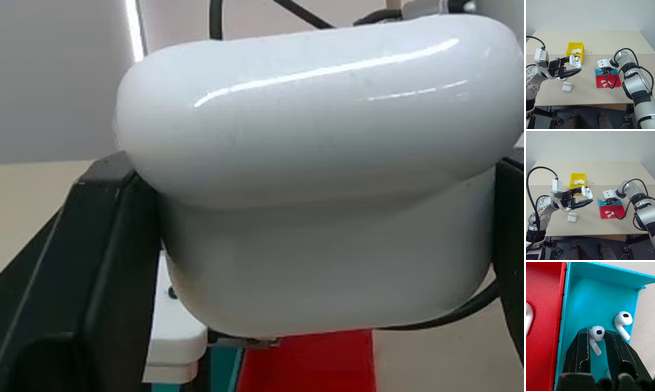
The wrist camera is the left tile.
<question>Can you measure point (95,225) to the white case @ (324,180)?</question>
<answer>Roughly 2.9 cm.</answer>
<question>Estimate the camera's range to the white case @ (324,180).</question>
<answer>Roughly 7.9 cm.</answer>
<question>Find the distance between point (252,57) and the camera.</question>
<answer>Roughly 7.9 cm.</answer>
